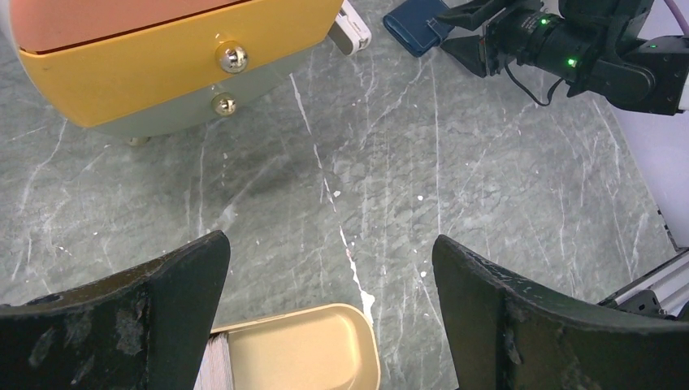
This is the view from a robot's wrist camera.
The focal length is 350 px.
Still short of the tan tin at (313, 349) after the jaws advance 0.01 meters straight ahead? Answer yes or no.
Yes
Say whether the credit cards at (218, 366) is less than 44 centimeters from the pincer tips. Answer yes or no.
Yes
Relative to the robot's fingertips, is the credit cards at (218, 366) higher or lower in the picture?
Lower
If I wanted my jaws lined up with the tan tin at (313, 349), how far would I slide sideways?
Left by 1.0 inches
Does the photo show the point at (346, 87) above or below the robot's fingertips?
Above
